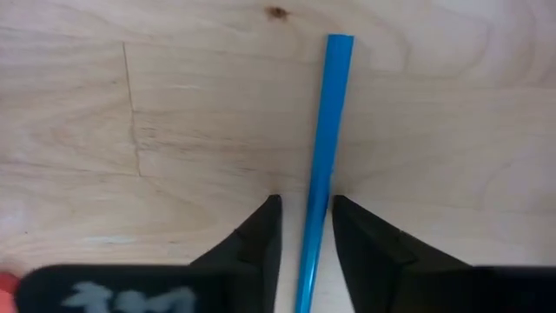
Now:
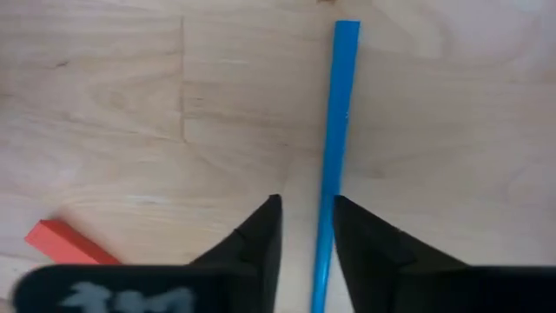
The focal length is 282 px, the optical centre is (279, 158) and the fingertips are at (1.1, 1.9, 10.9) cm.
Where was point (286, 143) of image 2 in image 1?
[256, 169]
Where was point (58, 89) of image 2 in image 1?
out of view
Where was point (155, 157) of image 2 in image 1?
[110, 195]
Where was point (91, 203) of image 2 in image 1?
[41, 250]
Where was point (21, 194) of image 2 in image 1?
out of view
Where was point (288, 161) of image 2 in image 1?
[261, 187]
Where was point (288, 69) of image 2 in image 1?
[251, 91]
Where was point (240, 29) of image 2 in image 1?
[191, 51]
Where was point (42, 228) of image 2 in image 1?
out of view
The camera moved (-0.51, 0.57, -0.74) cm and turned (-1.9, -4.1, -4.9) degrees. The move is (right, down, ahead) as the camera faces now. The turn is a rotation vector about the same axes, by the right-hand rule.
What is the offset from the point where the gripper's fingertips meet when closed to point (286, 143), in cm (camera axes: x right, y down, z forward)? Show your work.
Same point in image 1: (256, 169)
Lens distortion: small
With the camera's turn undone = (256, 169) rotated by (1.9, 4.1, 4.9) degrees = (276, 158)
Parallax in y = 158 - 143 = 15 px
Pixels from centre = 158 - 158 = 0 px
Depth = (focal length * move down - pixels from centre * move ahead) / parallax = (282 * 0.57 - 0 * (-0.74)) / 15 = (160.74 - 0) / 15 = 160.74 / 15 = 10.7 cm
Right of the camera = (x - centre x) * depth / focal length = (286 - 279) * 10.7 / 282 = 0.3 cm
Down from the camera = (y - centre y) * depth / focal length = (143 - 158) * 10.7 / 282 = -0.6 cm
From the fingertips = (right, down, depth) - fingertips = (0.3, -0.6, 10.7) - (1.1, 1.9, 10.9) = (-0.8, -2.5, -0.2) cm
Between the fingers? no
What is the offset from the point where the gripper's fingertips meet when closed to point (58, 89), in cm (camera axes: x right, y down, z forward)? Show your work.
Same point in image 1: out of view, so can't triangulate
Depth ≈ 11.3 cm
Right of the camera = (x - centre x) * depth / focal length = (58 - 279) * 11.3 / 282 = -8.9 cm
Down from the camera = (y - centre y) * depth / focal length = (89 - 158) * 11.3 / 282 = -2.8 cm
From the fingertips = (right, down, depth) - fingertips = (-8.9, -2.8, 11.3) - (1.1, 1.9, 10.9) = (-10.0, -4.7, 0.4) cm
Between the fingers? no
